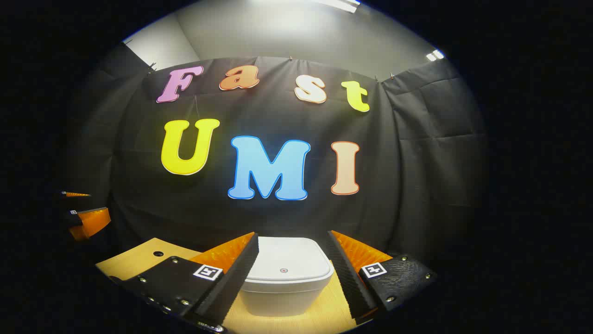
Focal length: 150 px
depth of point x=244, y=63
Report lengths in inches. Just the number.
23.8
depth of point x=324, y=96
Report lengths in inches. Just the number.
27.8
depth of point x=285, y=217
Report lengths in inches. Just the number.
24.5
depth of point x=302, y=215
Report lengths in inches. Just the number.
25.3
